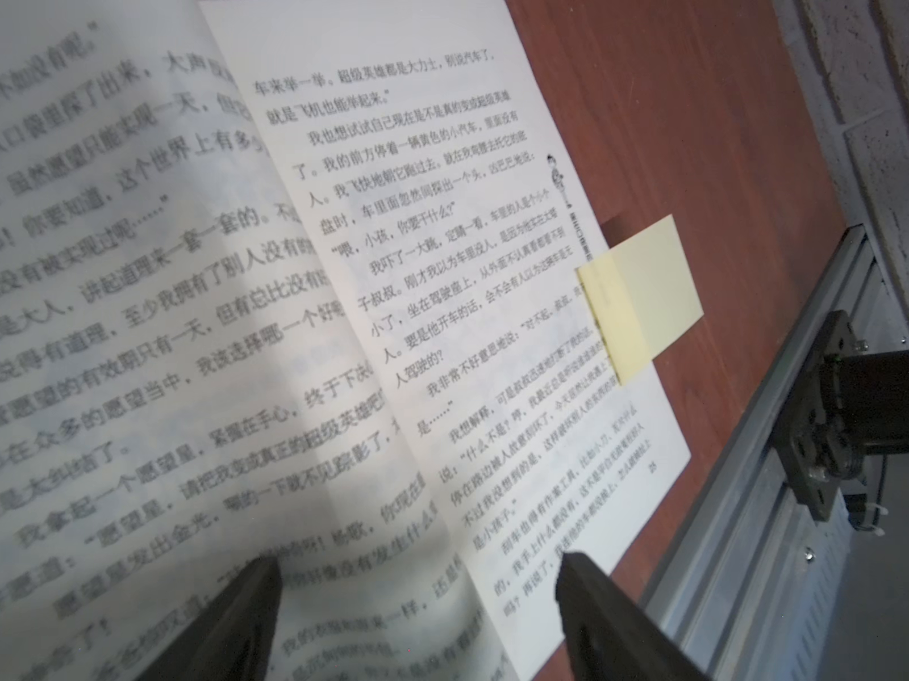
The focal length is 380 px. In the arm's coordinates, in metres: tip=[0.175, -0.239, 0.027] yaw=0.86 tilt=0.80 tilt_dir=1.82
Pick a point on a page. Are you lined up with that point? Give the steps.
Page: pixel (398, 107)
Where the gripper would land if it went straight down: (387, 537)
Gap right in the image ≈ 0.002 m
Gap up in the image ≈ 0.135 m
Image right, in the arm's axes = (cos(yaw), sin(yaw)) = (cos(0.86), sin(0.86)) = (0.652, 0.758)
Image up, in the arm's axes = (-sin(yaw), cos(yaw)) = (-0.758, 0.652)
Move = gap right × image right + gap up × image up = 0.002 × (0.652, 0.758) + 0.135 × (-0.758, 0.652) = (-0.101, 0.090) m
New position = tip + move = (0.175, -0.239) + (-0.101, 0.090) = (0.074, -0.149) m
Distance to move = √((-0.101)² + 0.090²) = 0.135 m
Lined up (within 0.02 m)? 0.135 ≥ 0.02, so no
